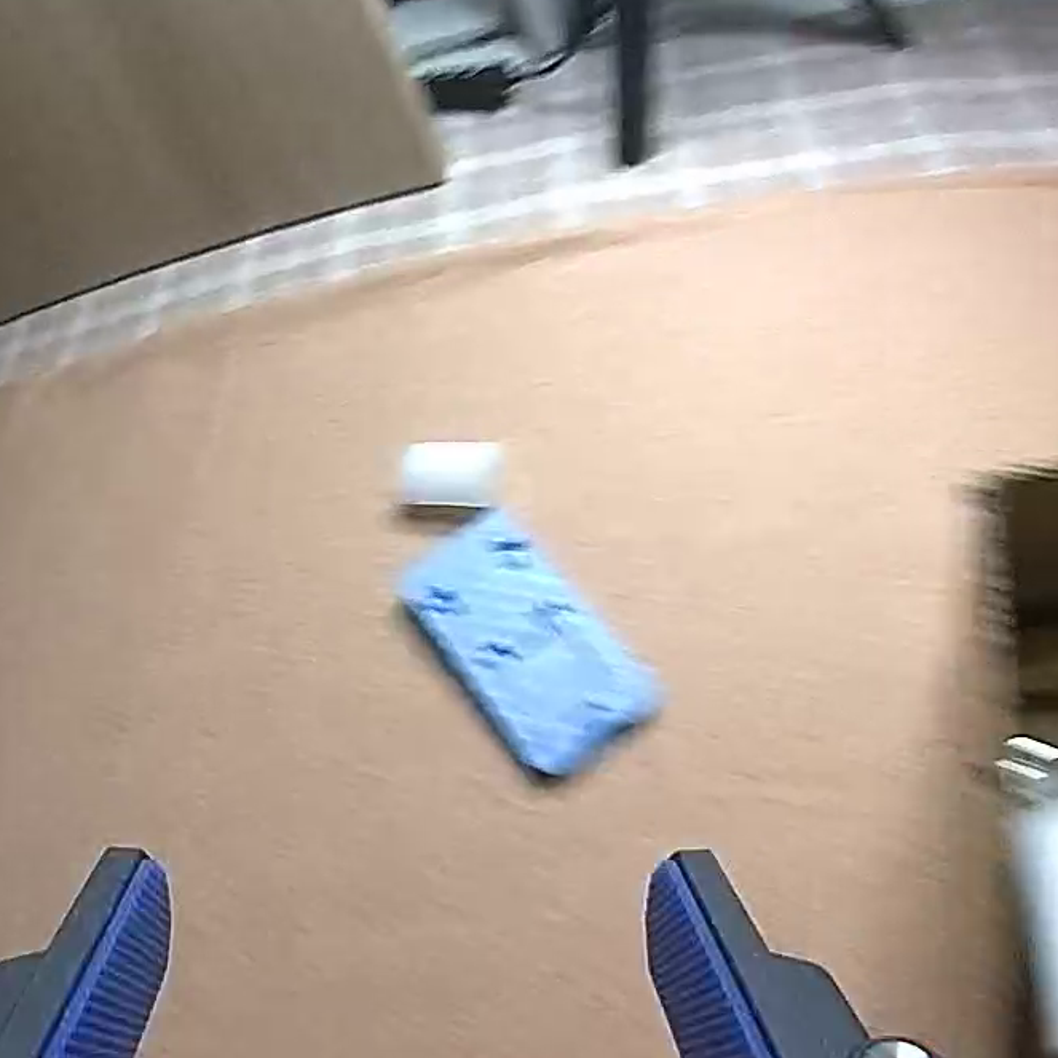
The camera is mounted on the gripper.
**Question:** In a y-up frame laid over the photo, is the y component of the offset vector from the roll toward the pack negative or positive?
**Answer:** negative

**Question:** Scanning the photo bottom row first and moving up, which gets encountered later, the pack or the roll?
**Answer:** the roll

